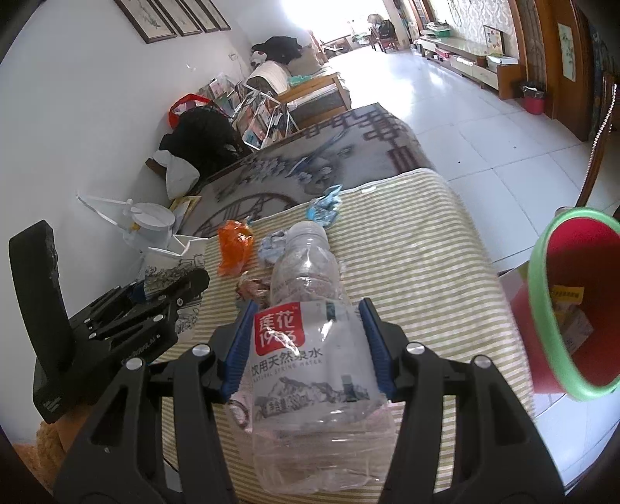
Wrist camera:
Distance of the spot at pixel (217, 116) from camera < 35 cm? True or false?
false
What depth does the camera see the spot at pixel (320, 77) at (cm)? Round it.
164 cm
If I'm looking through this camera, how far away is the spot at pixel (263, 349) (cm)? Round it.
9 cm
Say whether the spot at pixel (341, 233) is located less than 20 cm from the camera that shot this. True or false?
false
Give me the direct distance from the spot at pixel (184, 301) to the spot at pixel (408, 83). Report lengths in cm. Round it.
307 cm
